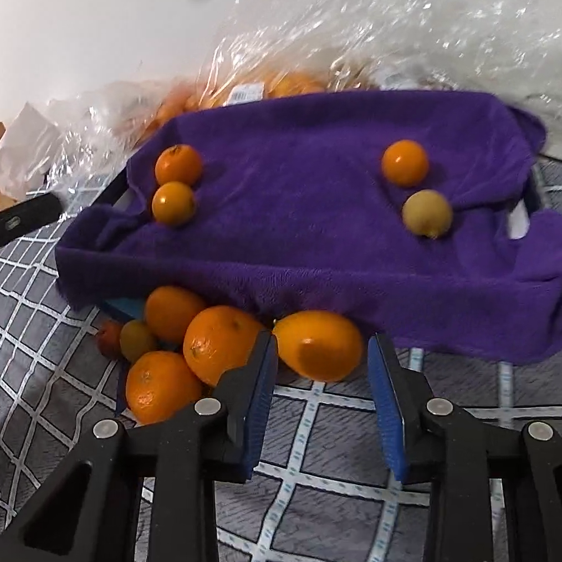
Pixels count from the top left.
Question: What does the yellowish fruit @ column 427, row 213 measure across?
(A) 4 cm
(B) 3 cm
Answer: B

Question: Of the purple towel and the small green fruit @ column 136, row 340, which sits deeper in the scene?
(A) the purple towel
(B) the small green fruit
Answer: A

